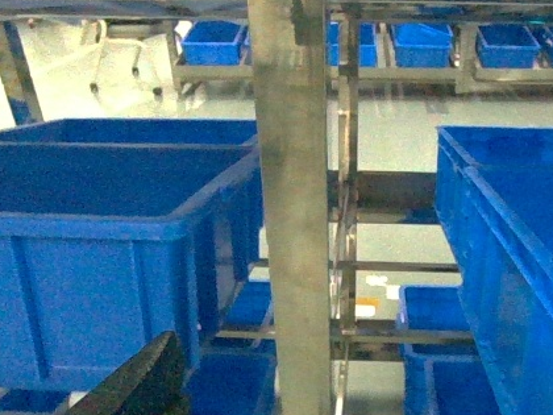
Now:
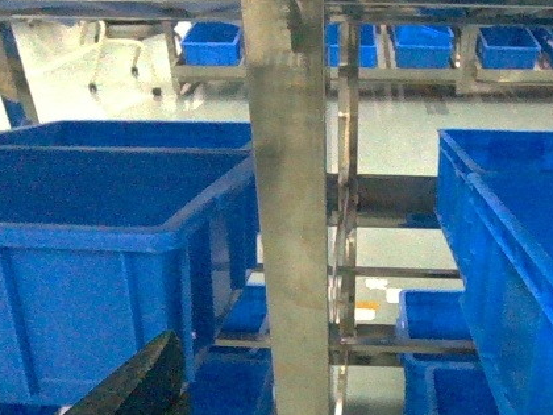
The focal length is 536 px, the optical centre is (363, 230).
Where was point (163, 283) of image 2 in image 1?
[170, 272]
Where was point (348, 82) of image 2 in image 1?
[348, 81]
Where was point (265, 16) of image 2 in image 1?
[268, 15]
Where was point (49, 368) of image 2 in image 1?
[60, 354]
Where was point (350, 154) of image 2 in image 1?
[350, 152]
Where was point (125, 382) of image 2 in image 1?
on the gripper
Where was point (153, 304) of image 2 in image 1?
[160, 292]
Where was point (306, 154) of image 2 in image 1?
[308, 143]
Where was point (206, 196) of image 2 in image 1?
[210, 189]
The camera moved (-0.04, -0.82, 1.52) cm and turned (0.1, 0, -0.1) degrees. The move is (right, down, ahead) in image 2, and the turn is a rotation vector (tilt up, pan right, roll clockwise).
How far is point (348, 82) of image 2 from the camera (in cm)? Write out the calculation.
In image 1: (348, 81)
Lens distortion: small
With the camera's turn undone = (348, 81) rotated by (-0.1, 0, 0.1) degrees = (348, 82)
Disparity in x = 348 − 348 = 0 px, too small to triangulate
Depth by eye ≈ 98.4 cm
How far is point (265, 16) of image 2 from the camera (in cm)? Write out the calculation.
In image 1: (268, 15)
Lens distortion: small
With the camera's turn undone = (268, 15) rotated by (-0.1, 0, 0.1) degrees = (268, 16)
Disparity in x = 268 − 265 = 3 px, too small to triangulate
Depth by eye ≈ 24.1 cm
